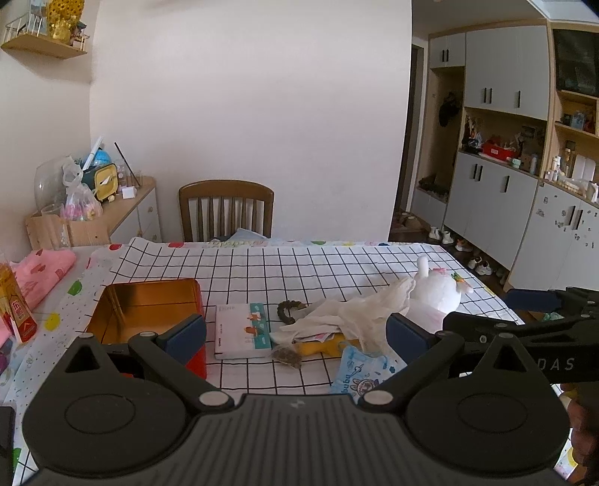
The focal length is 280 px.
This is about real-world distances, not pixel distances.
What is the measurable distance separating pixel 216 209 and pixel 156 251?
0.686 m

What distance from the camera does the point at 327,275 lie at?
0.627 metres

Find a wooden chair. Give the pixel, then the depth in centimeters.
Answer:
[227, 209], 131.1 centimeters

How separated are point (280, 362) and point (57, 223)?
755 mm

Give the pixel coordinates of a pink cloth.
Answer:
(41, 271)

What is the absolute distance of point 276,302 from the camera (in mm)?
527

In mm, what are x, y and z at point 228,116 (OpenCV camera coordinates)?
(-310, -609, 1155)

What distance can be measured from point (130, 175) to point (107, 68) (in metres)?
0.573

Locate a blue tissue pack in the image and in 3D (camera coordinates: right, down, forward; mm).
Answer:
(358, 372), at (86, 173, 360)

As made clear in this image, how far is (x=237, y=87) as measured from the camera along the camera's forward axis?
3.609ft

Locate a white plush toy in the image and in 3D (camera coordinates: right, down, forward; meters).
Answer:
(436,295), at (0.258, 0.086, 0.467)

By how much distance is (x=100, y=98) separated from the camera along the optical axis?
946 mm

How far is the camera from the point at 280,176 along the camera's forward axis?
4.390 ft

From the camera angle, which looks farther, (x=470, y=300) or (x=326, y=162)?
(x=326, y=162)

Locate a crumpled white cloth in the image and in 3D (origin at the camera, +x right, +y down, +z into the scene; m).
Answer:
[348, 312], at (0.081, 0.098, 0.421)

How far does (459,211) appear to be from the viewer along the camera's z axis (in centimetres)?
241.7

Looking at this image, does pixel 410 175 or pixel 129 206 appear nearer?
pixel 129 206

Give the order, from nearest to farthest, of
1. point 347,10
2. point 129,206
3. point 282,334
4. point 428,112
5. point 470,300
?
point 282,334 → point 470,300 → point 129,206 → point 347,10 → point 428,112

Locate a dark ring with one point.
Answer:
(290, 310)

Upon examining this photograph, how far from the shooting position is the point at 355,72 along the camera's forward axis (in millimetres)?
1157

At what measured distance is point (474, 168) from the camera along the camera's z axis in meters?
2.124

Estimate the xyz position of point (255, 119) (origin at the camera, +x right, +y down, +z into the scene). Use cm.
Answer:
(-18.6, -60.0, 118.8)

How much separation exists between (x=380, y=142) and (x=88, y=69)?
154.1cm
